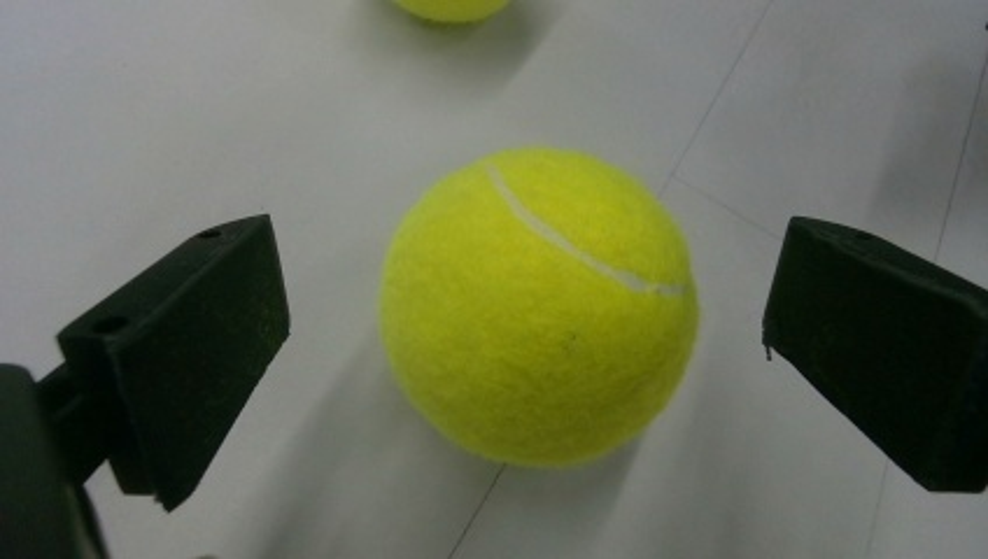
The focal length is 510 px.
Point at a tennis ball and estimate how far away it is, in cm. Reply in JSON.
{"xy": [539, 315], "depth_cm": 7.8}
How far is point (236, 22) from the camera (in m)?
0.176
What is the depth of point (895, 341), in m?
0.067
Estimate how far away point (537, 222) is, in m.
0.082
